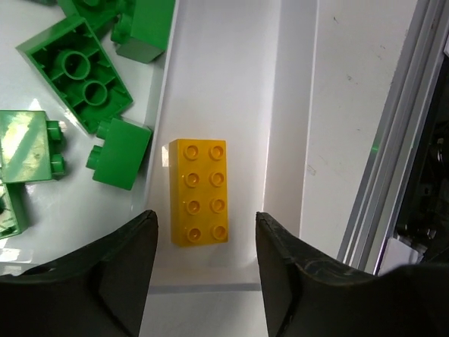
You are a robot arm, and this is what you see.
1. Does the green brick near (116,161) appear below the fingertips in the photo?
No.
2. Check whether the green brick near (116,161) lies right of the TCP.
No.
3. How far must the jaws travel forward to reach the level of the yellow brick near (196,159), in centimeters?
~4.4 centimeters.
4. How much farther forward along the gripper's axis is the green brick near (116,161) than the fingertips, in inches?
~0.7 inches.
